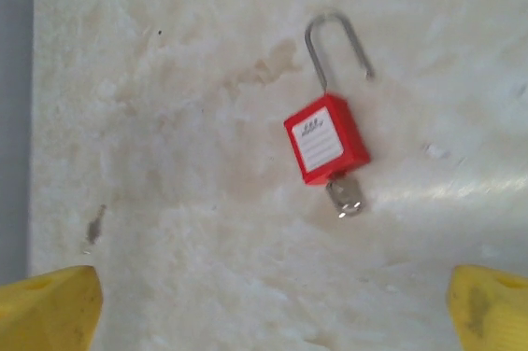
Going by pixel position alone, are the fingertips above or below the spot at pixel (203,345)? Above
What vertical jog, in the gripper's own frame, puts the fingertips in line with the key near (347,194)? Down by 2.1 inches
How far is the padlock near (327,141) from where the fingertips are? 5.2 inches
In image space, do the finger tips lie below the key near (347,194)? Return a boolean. True
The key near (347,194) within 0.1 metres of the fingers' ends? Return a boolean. False
